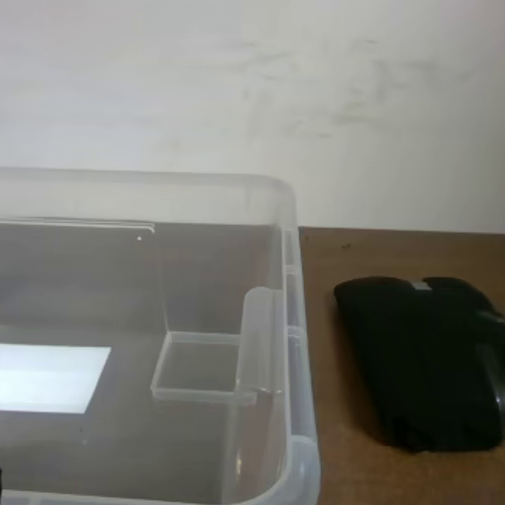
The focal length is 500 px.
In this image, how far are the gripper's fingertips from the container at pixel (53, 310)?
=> 35.0cm.
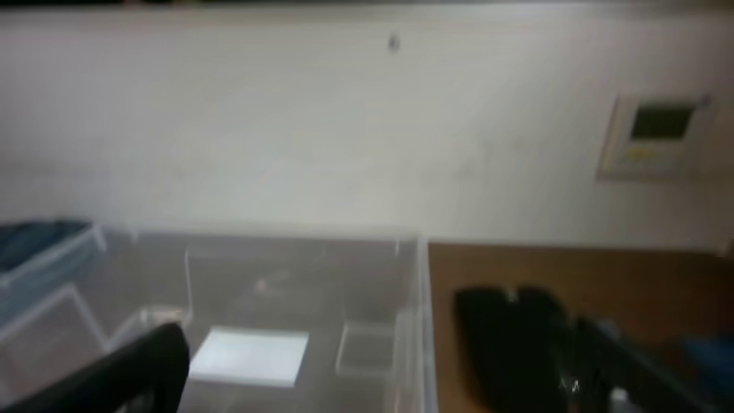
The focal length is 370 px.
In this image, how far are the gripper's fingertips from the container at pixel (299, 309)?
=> 39.3cm.
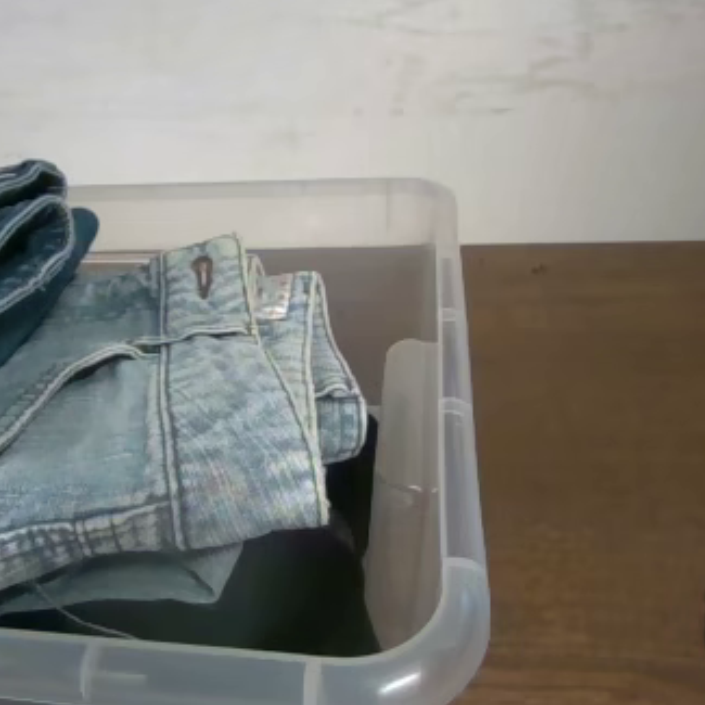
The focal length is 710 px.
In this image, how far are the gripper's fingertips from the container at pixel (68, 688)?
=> 6.2cm.
